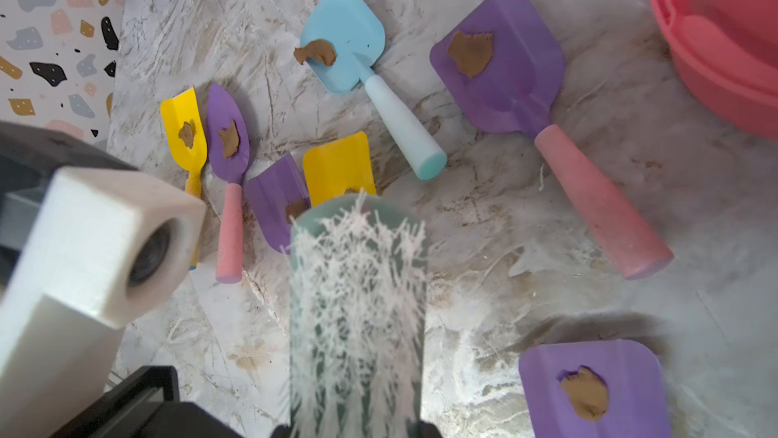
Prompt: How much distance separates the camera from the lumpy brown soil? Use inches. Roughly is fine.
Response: 8 inches.

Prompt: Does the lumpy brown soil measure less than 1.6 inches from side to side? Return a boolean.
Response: True

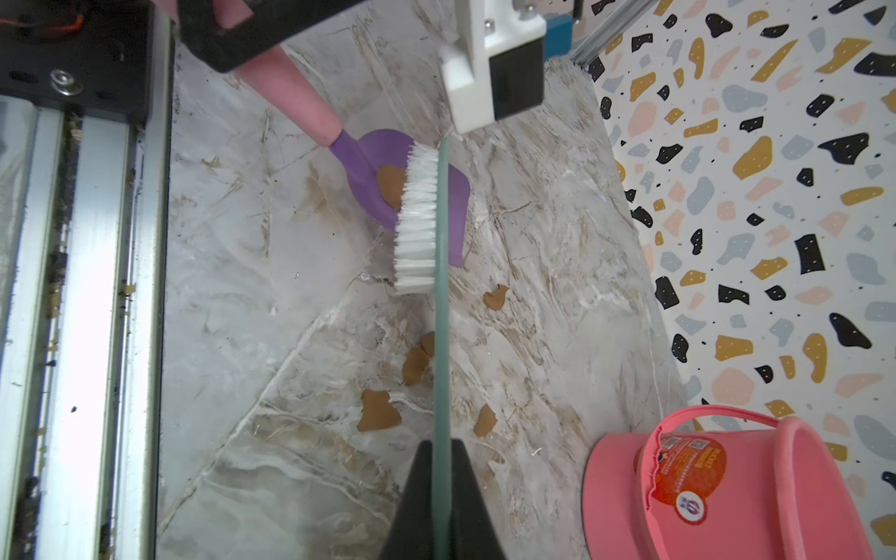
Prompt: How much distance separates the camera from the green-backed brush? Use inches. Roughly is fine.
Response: 5 inches.

